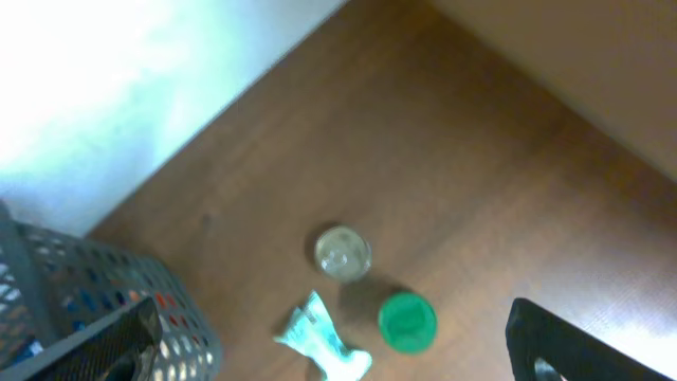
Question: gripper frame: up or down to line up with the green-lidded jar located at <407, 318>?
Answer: Down.

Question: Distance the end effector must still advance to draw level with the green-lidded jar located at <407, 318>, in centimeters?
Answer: 22 centimeters.

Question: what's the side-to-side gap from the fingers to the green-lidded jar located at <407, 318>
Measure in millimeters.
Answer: Right: 81 millimeters.

